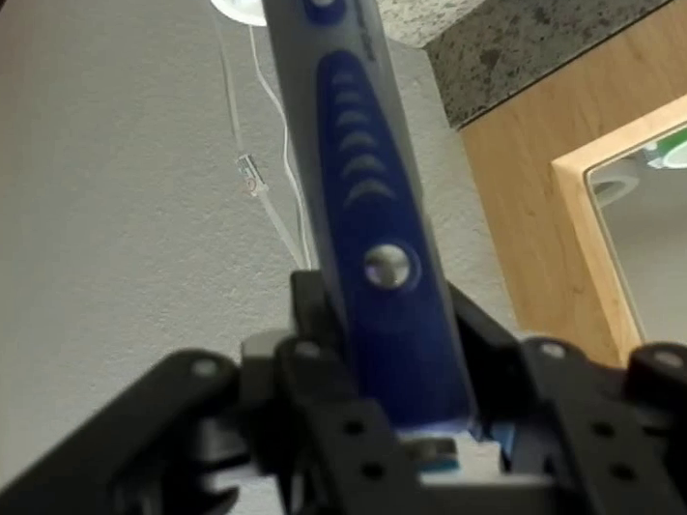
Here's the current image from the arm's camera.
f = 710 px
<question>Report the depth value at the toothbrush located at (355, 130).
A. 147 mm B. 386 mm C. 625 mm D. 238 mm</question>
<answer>A</answer>
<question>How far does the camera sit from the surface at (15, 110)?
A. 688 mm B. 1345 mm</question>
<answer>B</answer>
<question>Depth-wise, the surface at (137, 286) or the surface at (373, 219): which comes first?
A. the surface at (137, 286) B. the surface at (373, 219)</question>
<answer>B</answer>
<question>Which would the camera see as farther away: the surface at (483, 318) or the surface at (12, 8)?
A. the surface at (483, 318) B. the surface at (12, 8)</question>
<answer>B</answer>
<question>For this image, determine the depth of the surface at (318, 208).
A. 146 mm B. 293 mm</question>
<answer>A</answer>
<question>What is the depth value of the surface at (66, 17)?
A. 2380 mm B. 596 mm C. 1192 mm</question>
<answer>C</answer>
